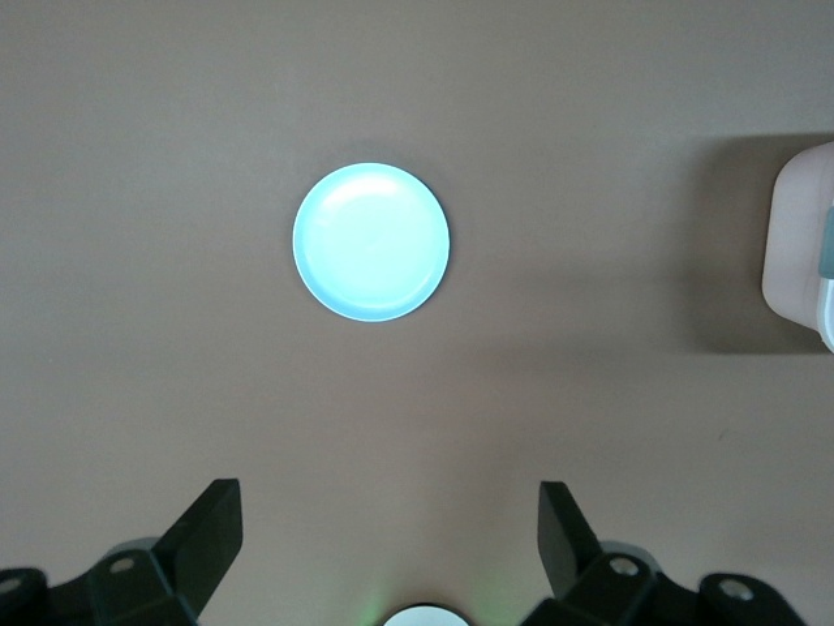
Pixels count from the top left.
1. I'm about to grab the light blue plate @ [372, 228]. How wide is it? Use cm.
About 18.4 cm, judging by the image.
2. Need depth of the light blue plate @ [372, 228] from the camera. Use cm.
Its depth is about 60.1 cm.
